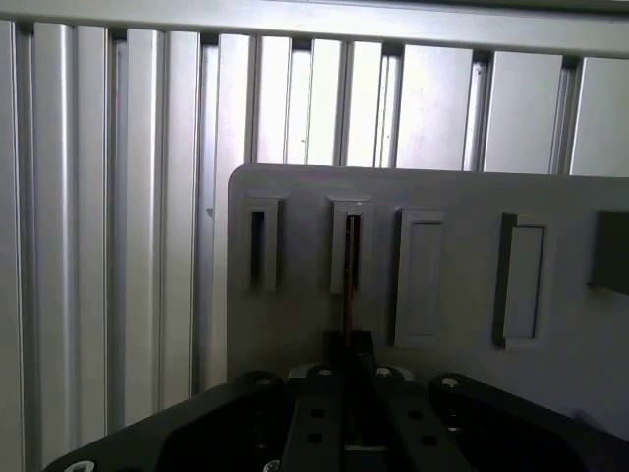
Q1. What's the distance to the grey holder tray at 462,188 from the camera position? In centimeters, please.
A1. 16.4

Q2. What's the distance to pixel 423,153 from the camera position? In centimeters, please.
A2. 17.0

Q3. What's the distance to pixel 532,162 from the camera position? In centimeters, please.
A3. 17.1

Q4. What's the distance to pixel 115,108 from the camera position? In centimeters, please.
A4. 17.0

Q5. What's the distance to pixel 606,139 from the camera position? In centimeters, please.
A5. 17.1

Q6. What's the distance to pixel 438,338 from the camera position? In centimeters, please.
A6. 17.1

